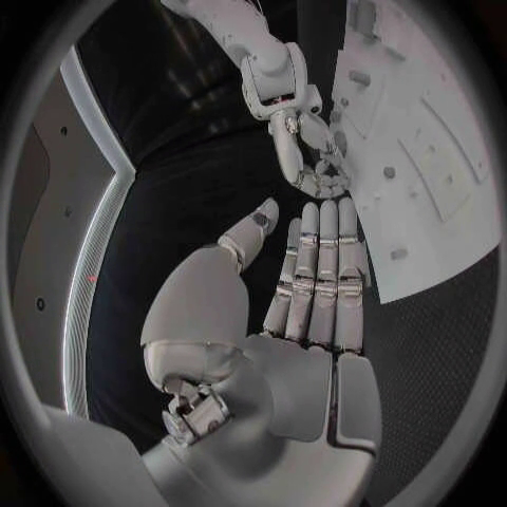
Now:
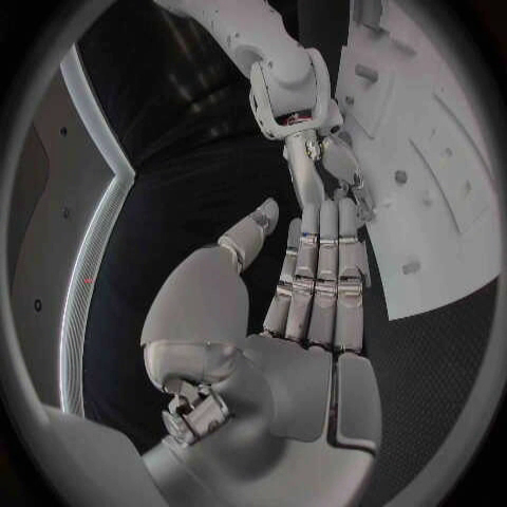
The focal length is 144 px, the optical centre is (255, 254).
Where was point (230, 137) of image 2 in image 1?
[229, 135]
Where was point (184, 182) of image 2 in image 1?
[183, 179]
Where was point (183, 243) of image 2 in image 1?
[183, 239]
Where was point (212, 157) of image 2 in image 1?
[212, 155]
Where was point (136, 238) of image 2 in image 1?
[137, 234]
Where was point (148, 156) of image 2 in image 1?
[148, 154]
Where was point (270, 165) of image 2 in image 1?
[269, 162]
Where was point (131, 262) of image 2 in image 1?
[131, 258]
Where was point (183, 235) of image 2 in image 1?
[183, 230]
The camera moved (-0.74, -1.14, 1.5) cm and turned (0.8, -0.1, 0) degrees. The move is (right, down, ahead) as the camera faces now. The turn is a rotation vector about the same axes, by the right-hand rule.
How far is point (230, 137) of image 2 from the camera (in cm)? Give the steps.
Same point in image 1: (229, 135)
Lens distortion: too large to triangulate
Depth by eye ≈ 118.9 cm
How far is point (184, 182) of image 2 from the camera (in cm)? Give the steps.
Same point in image 1: (183, 179)
Lens distortion: too large to triangulate
Depth by eye ≈ 105.4 cm
